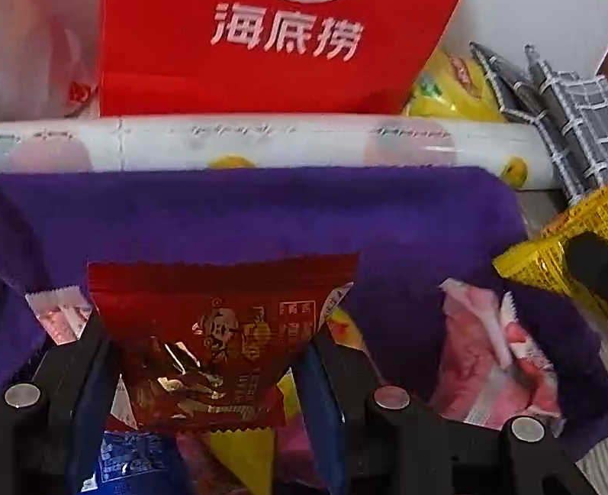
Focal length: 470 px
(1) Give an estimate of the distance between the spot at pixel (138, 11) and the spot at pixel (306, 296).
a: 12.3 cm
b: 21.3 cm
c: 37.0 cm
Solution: b: 21.3 cm
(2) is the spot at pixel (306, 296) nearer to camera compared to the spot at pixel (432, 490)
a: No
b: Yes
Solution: a: No
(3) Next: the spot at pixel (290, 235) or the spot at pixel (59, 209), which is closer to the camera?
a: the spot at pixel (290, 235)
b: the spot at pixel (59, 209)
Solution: b: the spot at pixel (59, 209)
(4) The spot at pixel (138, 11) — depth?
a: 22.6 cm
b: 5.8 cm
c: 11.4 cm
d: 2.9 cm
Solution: a: 22.6 cm
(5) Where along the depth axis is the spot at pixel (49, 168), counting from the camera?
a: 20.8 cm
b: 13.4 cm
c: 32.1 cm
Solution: a: 20.8 cm
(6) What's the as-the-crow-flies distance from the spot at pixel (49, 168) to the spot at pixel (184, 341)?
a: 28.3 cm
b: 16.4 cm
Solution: b: 16.4 cm
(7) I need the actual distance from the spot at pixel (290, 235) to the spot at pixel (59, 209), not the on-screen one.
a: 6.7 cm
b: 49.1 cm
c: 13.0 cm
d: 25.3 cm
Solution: c: 13.0 cm
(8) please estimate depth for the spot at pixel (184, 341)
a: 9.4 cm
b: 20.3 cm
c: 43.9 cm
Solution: a: 9.4 cm
